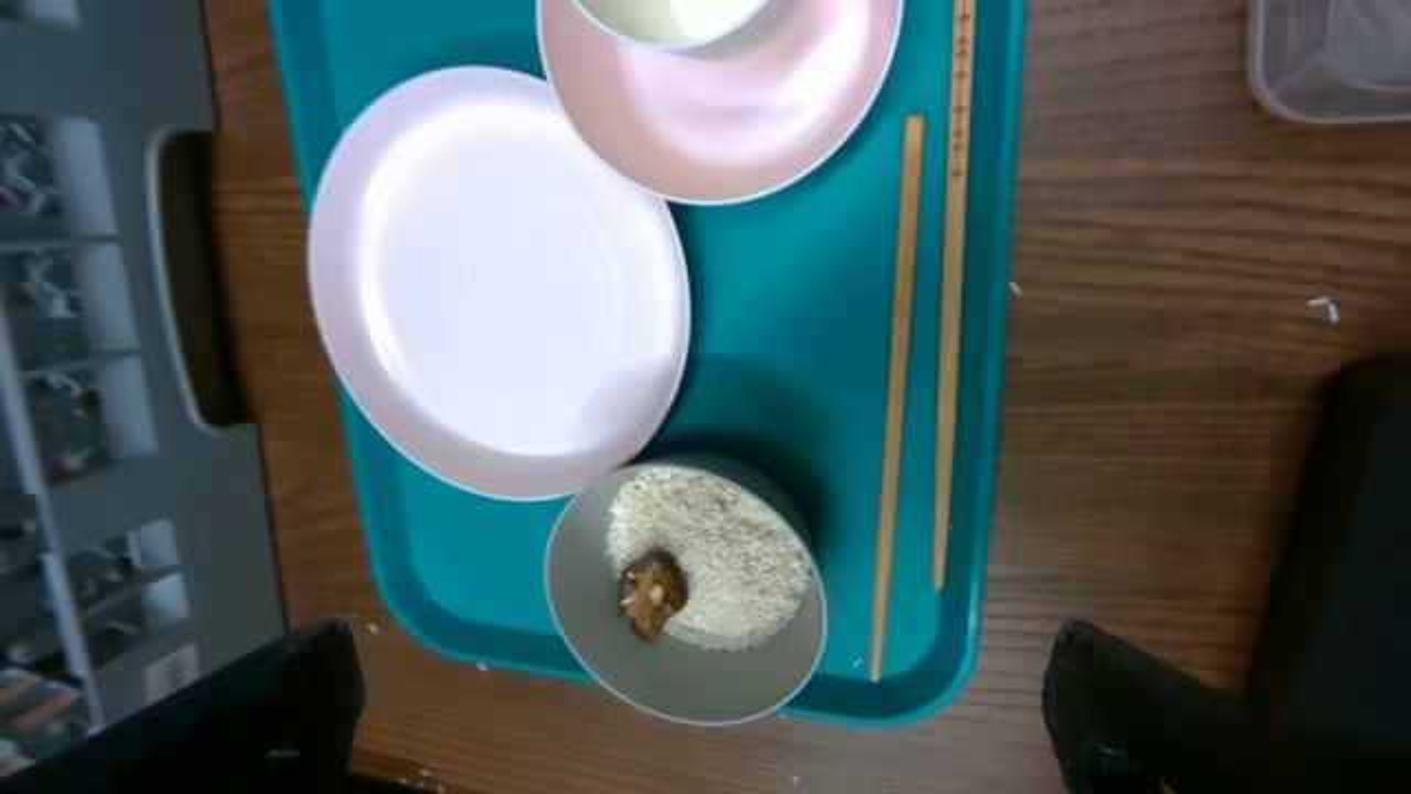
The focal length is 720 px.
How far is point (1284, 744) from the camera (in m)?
0.061
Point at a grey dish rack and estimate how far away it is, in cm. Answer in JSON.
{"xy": [139, 585], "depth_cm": 35.1}
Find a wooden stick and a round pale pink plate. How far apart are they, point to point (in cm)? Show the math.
Wooden stick: at (913, 146), depth ≈ 25.9 cm
Round pale pink plate: at (713, 124), depth ≈ 27.2 cm
Gap across the image ≈ 7.4 cm
Depth gap = 27.2 − 25.9 = 1.3 cm
Straight-line distance = √(gap across the image² + depth gap²) = √(7.4² + 1.3²) = 7.5 cm
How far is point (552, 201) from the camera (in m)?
0.300
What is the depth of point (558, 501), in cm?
35.1
